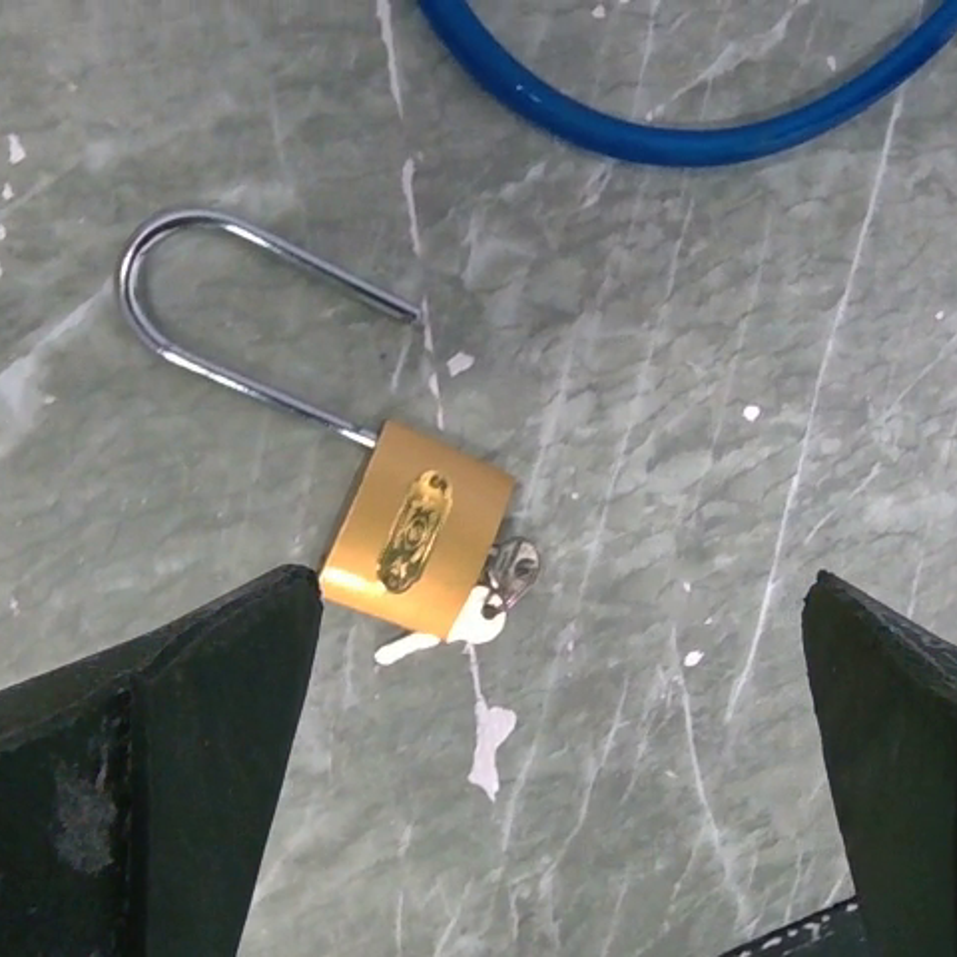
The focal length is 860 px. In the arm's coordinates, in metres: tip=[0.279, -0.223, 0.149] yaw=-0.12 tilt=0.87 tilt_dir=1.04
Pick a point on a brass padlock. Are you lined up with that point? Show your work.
Brass padlock: at (429, 503)
Going straight down, the gripper lands at: (400, 501)
Gap right in the image ~ 0.009 m
Gap up in the image ~ -0.001 m
Image right, in the arm's axes = (cos(yaw), sin(yaw)) = (cos(-0.12), sin(-0.12)) = (0.993, -0.120)
Image up, in the arm's axes = (-sin(yaw), cos(yaw)) = (0.120, 0.993)
Move = gap right * image right + gap up * image up = 0.009 * (0.993, -0.120) + (-0.001) * (0.120, 0.993) = (0.009, -0.002) m
Goal = tip + move = (0.279, -0.223) + (0.009, -0.002) = (0.288, -0.225) m
Length of the move = sqrt(0.009**2 + (-0.002)**2) = 0.009 m
Lined up (within 0.02 m)? 0.009 < 0.02, so yes
